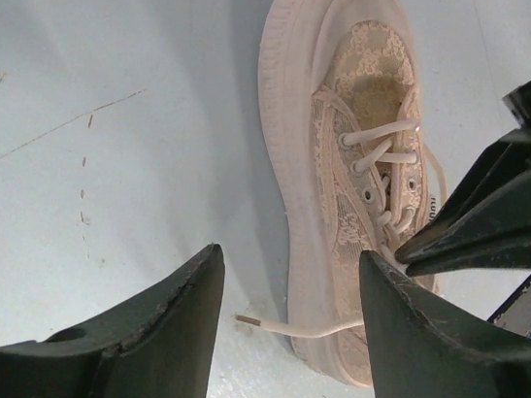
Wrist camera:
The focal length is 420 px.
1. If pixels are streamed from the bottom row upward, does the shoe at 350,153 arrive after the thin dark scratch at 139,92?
no
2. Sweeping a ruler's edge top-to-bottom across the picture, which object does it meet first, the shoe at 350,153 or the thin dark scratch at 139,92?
the thin dark scratch
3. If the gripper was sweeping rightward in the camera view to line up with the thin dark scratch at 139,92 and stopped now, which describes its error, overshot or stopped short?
overshot
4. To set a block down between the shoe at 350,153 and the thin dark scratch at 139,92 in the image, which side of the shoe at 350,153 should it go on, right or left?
left
